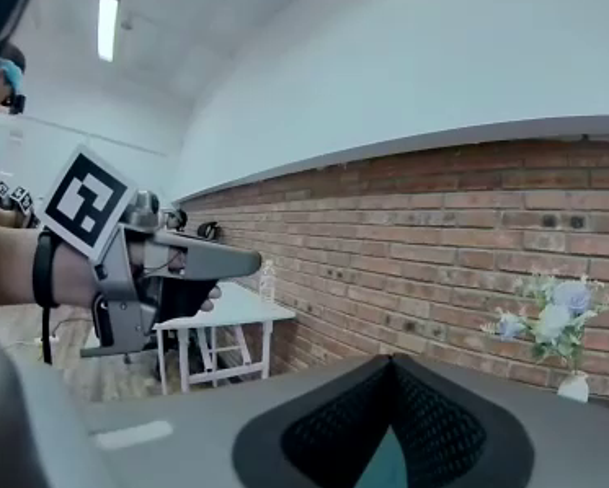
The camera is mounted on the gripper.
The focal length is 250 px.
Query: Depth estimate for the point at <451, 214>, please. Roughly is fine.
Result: 61 centimeters
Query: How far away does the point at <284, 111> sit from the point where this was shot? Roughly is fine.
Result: 121 centimeters
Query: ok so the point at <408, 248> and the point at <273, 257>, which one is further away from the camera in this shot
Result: the point at <273, 257>
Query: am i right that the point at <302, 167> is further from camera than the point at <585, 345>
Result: yes
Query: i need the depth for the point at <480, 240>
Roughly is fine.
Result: 53 centimeters
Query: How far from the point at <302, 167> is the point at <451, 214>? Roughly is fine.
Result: 71 centimeters
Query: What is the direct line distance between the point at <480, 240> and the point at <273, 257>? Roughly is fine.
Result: 103 centimeters
